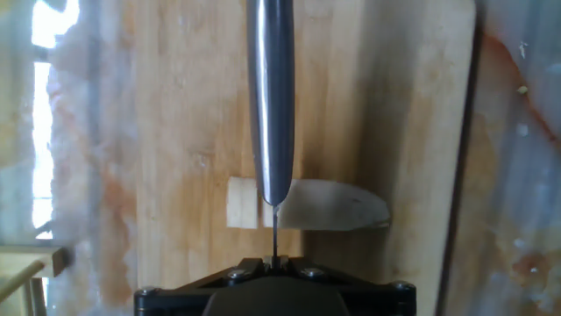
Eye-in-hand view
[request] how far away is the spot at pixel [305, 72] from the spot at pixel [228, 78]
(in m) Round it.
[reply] 0.05
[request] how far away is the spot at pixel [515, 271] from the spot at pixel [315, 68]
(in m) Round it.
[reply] 0.23
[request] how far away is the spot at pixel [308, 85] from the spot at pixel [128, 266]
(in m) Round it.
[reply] 0.21
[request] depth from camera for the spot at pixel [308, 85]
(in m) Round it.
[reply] 0.28
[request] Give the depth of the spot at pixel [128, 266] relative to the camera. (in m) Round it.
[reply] 0.33
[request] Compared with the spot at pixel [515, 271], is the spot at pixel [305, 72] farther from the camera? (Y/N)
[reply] N
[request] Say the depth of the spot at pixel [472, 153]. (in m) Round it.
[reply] 0.30
